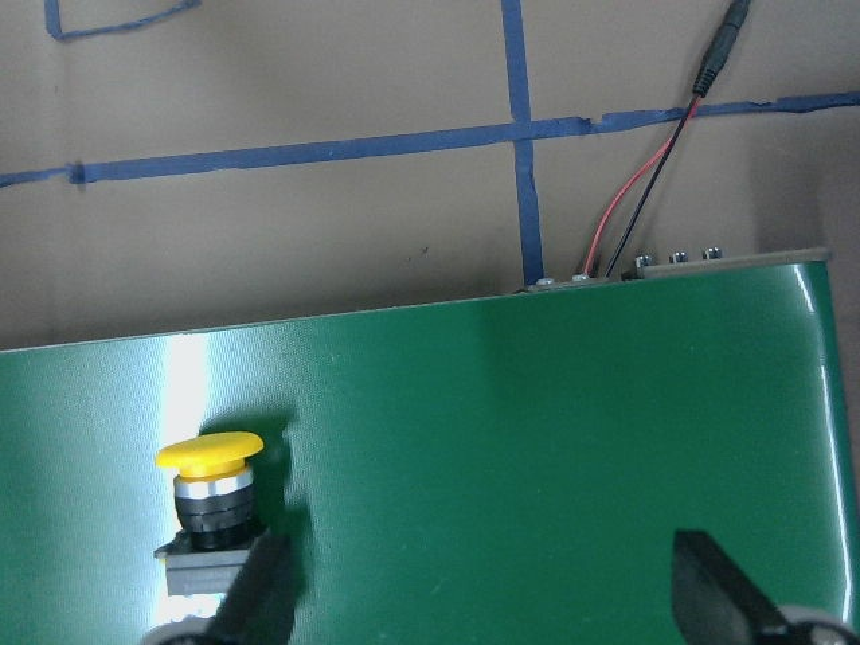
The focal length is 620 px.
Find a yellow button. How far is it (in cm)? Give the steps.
Position in the image: (207, 456)
Edge pixels: (156, 463), (263, 448)
Size in the image = √((263 − 156)² + (463 − 448)²) = 108 px
True size ≈ 4.1 cm
Distance = focal length × true size ÷ size in the image = 620 × 4.1 ÷ 108 = 23.5 cm
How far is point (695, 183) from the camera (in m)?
0.323
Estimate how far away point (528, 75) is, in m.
0.327
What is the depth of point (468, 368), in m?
0.254
